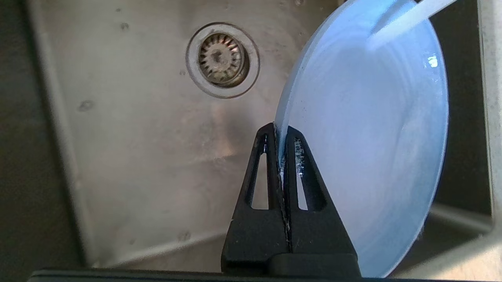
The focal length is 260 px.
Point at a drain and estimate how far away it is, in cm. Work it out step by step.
Pixel: (222, 52)
Edges: (195, 33), (249, 88)
Size in the image = sqrt((249 - 195)**2 + (88 - 33)**2) = 77 px
Actual size ~ 11.5 cm
Depth = focal length * actual size / size in the image = 260 * 11.5 / 77 = 38.8 cm
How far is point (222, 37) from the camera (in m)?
0.395
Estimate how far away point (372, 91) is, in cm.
19.0
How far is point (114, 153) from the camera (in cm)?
34.9
